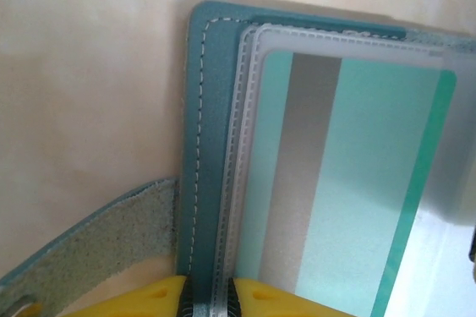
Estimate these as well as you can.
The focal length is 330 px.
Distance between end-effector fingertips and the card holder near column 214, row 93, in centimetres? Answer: approx 5.5 centimetres
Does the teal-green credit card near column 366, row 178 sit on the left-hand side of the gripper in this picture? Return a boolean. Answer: False
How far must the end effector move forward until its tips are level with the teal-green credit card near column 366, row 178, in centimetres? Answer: The teal-green credit card near column 366, row 178 is 1.3 centimetres ahead.
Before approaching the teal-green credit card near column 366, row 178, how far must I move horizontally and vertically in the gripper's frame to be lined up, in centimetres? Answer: You'd move 4.3 centimetres to the right and 3.0 centimetres up.
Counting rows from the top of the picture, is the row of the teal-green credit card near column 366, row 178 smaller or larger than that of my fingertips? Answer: The row number is smaller for the teal-green credit card near column 366, row 178.
